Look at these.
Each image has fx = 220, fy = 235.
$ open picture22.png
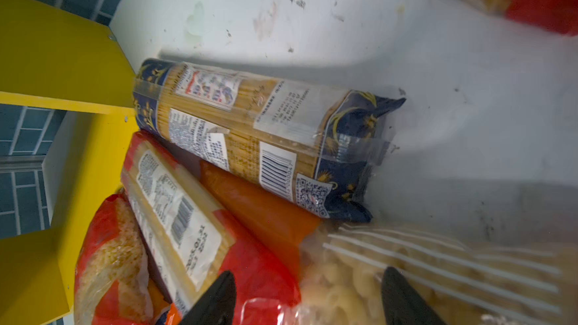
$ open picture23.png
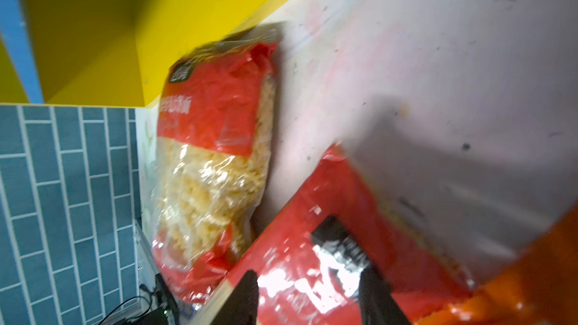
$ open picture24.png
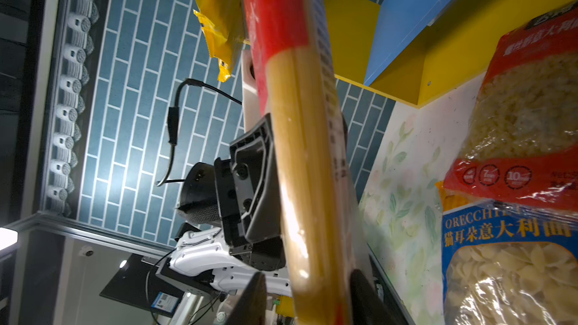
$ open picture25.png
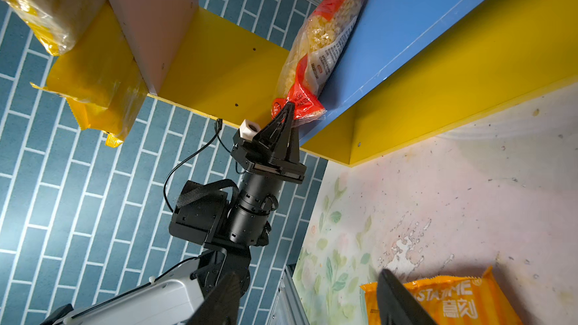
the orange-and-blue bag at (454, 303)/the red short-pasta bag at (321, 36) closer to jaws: orange-and-blue bag
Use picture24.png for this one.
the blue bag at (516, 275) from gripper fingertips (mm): 228
